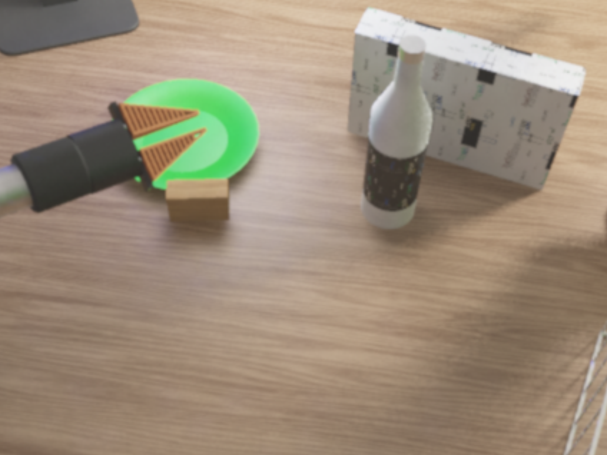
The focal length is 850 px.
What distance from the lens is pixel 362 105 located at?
1.22 meters

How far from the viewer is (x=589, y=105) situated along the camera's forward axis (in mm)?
1317

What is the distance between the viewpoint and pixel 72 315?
108.4cm

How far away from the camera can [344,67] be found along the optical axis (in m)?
1.35

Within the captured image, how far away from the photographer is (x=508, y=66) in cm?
108.6

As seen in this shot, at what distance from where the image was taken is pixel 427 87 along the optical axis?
1.15 metres

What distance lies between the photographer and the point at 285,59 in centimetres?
136.2

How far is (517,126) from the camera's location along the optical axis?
1137mm

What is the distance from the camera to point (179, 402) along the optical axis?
3.333ft
